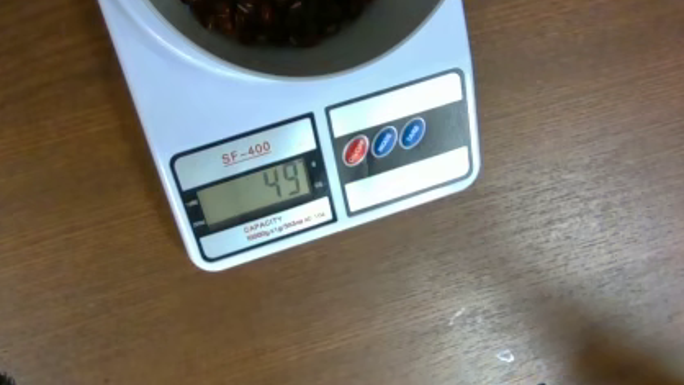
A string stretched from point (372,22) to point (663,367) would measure 12.4 in.
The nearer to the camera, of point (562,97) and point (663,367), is point (562,97).
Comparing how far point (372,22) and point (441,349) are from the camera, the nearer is point (372,22).
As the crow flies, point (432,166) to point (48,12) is 7.5 in.
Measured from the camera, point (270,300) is 11.0 in away.
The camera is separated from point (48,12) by 8.7 in.
